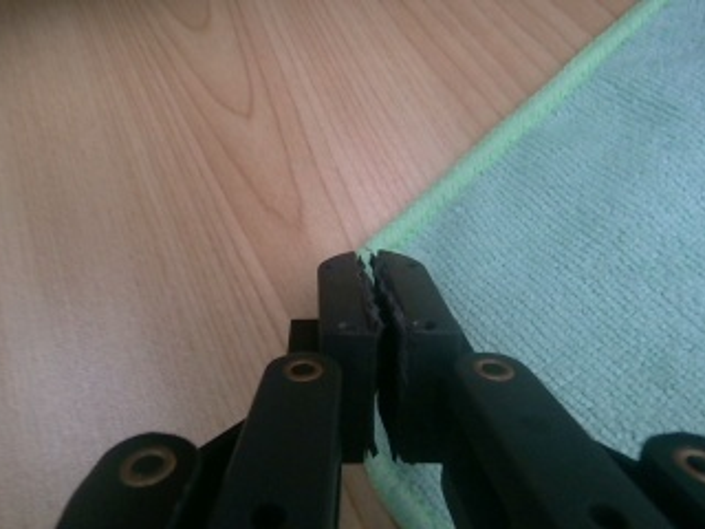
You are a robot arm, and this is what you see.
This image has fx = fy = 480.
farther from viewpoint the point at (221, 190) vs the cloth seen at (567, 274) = The point at (221, 190)
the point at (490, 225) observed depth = 11.3 cm
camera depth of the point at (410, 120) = 13.9 cm
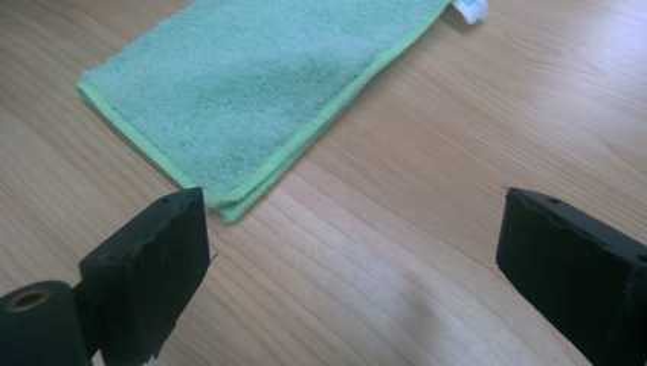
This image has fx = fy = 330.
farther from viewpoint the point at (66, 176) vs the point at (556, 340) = The point at (66, 176)
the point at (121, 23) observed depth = 21.5 cm
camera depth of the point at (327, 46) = 19.2 cm
